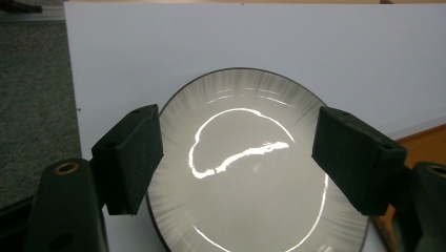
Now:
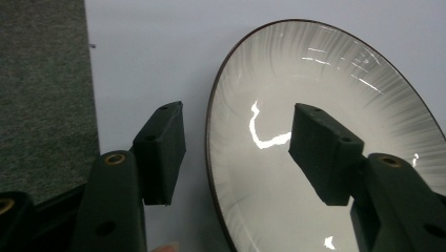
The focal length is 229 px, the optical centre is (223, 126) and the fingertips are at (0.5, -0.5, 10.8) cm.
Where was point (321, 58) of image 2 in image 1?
[251, 93]
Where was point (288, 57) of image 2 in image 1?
[222, 95]
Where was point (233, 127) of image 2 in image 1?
[173, 156]
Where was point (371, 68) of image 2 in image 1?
[293, 95]
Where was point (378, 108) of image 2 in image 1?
[305, 125]
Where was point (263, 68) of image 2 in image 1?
[201, 106]
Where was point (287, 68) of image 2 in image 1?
[223, 103]
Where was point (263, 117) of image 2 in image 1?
[203, 144]
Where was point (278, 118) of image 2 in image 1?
[217, 144]
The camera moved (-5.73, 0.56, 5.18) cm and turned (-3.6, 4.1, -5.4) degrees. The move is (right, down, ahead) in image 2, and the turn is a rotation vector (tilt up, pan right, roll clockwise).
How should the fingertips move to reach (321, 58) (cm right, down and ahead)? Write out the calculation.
Same point in image 1: (251, 93)
Lens distortion: small
With the camera's turn undone = (251, 93) rotated by (3.6, -4.1, 5.4) degrees = (238, 80)
Parallax in x = 238 - 321 = -83 px
Pixels from centre = 238 - 223 = 15 px
Depth = (focal length × move right - pixels from centre × move ahead) / parallax = (229 × (-5.73) - 15 × 5.18) / (-83) = (-1312.17 - 77.7) / (-83) = -1389.87 / (-83) = 16.7 cm
Right of the camera = (x - centre x) × depth / focal length = (321 - 223) × 16.7 / 229 = 7.1 cm
Down from the camera = (y - centre y) × depth / focal length = (58 - 126) × 16.7 / 229 = -5.0 cm
From the fingertips = (right, down, depth) - fingertips = (7.1, -5.0, 16.7) - (0.5, -0.5, 10.8) = (6.6, -4.5, 5.9) cm
Between the fingers? no
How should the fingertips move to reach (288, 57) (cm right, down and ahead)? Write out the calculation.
Same point in image 1: (222, 95)
Lens distortion: small
With the camera's turn undone = (222, 95) rotated by (3.6, -4.1, 5.4) degrees = (209, 79)
Parallax in x = 209 - 288 = -79 px
Pixels from centre = 209 - 223 = -14 px
Depth = (focal length × move right - pixels from centre × move ahead) / parallax = (229 × (-5.73) - (-14) × 5.18) / (-79) = (-1312.17 - (-72.52)) / (-79) = -1239.65 / (-79) = 15.7 cm
Right of the camera = (x - centre x) × depth / focal length = (288 - 223) × 15.7 / 229 = 4.5 cm
Down from the camera = (y - centre y) × depth / focal length = (57 - 126) × 15.7 / 229 = -4.7 cm
From the fingertips = (right, down, depth) - fingertips = (4.5, -4.7, 15.7) - (0.5, -0.5, 10.8) = (4.0, -4.2, 4.9) cm
Between the fingers? no
